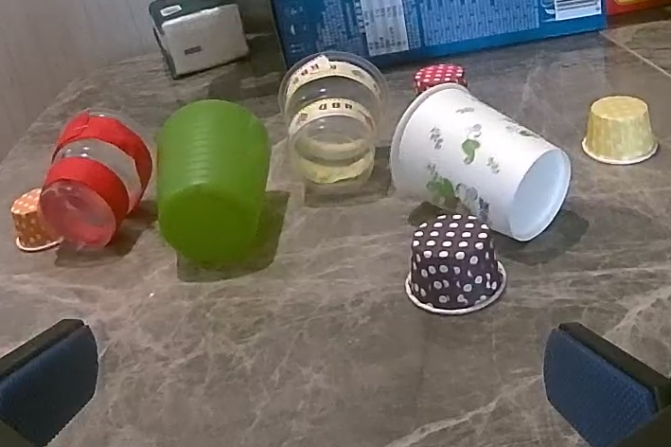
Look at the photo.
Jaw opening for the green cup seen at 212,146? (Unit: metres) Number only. 0.06
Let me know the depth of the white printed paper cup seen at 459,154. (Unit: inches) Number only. 14
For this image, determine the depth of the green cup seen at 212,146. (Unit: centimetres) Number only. 39
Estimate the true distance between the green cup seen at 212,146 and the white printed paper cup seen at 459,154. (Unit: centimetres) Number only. 13
